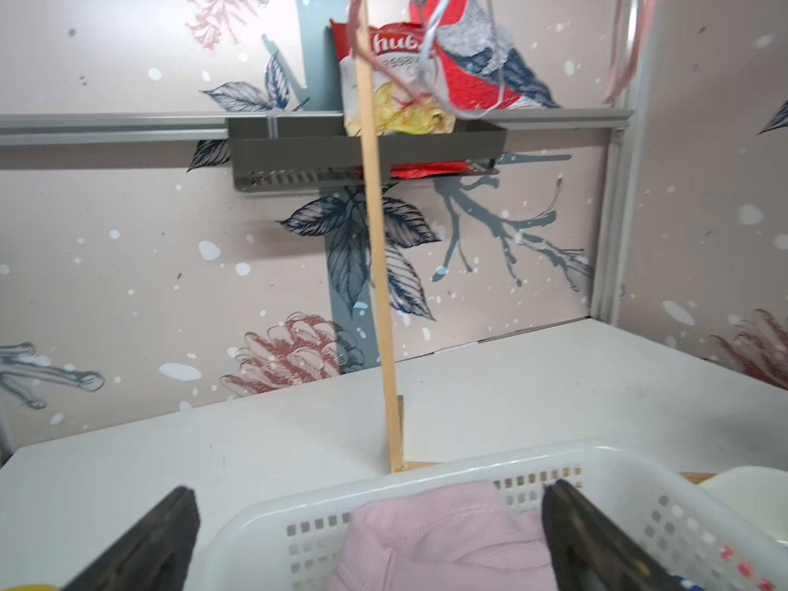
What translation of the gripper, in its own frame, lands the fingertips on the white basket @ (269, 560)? left 6.6 cm, down 17.6 cm, forward 8.1 cm
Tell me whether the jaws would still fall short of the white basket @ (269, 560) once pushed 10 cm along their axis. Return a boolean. false
